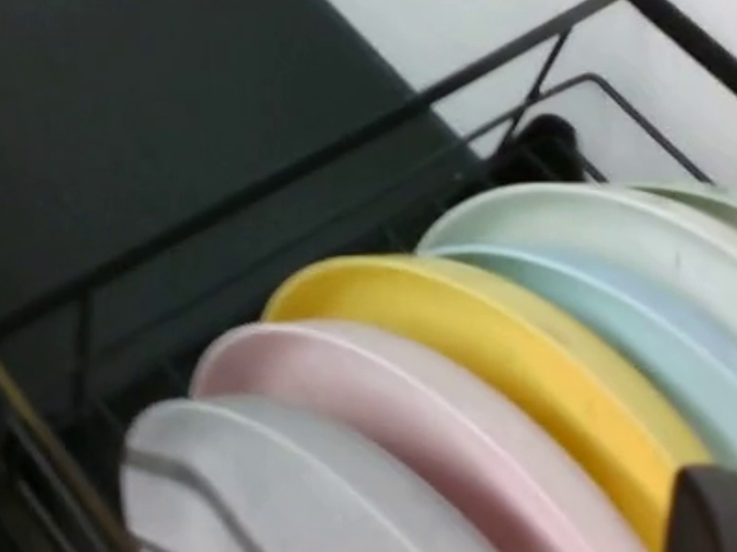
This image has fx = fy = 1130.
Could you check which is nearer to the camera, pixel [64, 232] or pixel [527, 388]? Pixel [527, 388]
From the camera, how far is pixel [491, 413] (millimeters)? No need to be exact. ~272 millimeters
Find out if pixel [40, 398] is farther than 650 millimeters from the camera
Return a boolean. False
